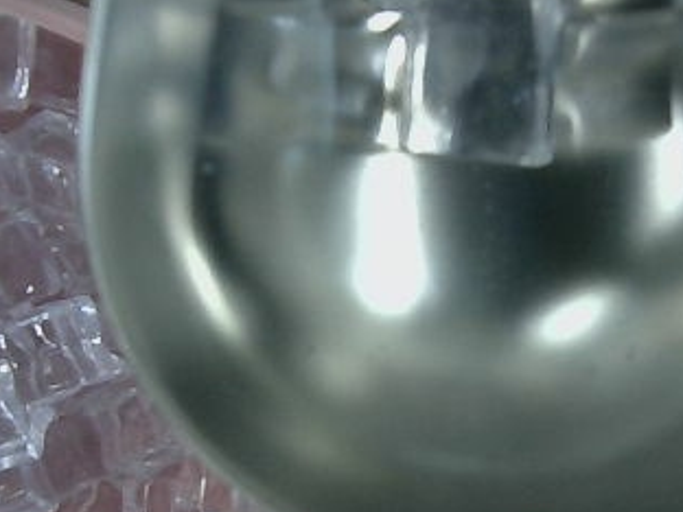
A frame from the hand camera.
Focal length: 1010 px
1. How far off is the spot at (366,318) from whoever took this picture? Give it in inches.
Somewhere near 5.1 inches.
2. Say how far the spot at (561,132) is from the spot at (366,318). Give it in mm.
Close to 33 millimeters.
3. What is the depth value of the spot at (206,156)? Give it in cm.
The camera is 12.7 centimeters from the spot at (206,156).
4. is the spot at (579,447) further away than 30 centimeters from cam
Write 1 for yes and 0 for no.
0
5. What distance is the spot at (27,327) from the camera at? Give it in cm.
I'd estimate 28.0 centimeters.
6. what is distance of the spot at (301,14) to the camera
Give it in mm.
About 132 millimeters.
